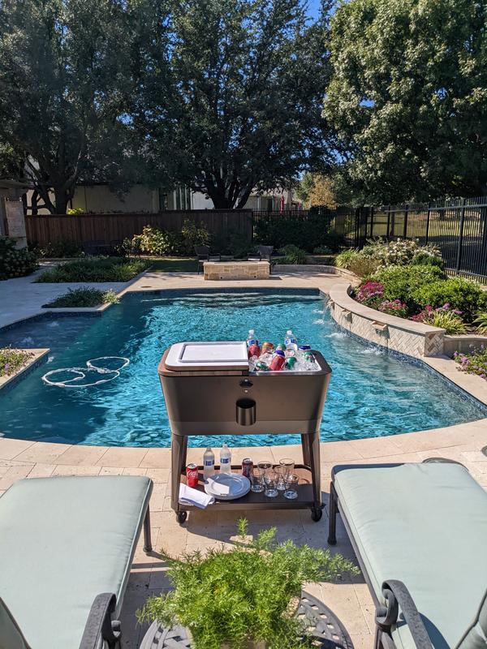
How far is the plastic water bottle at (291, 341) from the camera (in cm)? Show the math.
Endpoints: (290, 329), (290, 349)
Real span ~ 15.2 cm
Apparent span = 349 - 329 = 20 px
Focal length ~ 490 px
Depth = focal length * real span / apparent span = 490 * 15.2 / 20 = 372.4 cm
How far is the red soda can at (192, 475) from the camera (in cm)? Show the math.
Endpoints: (191, 463), (192, 488)
Real span ~ 18.3 cm
Apparent span = sqrt((192 - 191)**2 + (488 - 463)**2) = 25 px
Depth = focal length * real span / apparent span = 490 * 18.3 / 25 = 358.7 cm
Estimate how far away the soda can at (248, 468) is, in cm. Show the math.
Endpoints: (249, 458), (249, 479)
Real span ~ 16.4 cm
Apparent span = 479 - 458 = 21 px
Depth = focal length * real span / apparent span = 490 * 16.4 / 21 = 382.7 cm
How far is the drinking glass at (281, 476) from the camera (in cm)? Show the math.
Endpoints: (279, 464), (282, 491)
Real span ~ 20.2 cm
Apparent span = sqrt((282 - 279)**2 + (491 - 464)**2) = 27 px
Depth = focal length * real span / apparent span = 490 * 20.2 / 27 = 366.6 cm
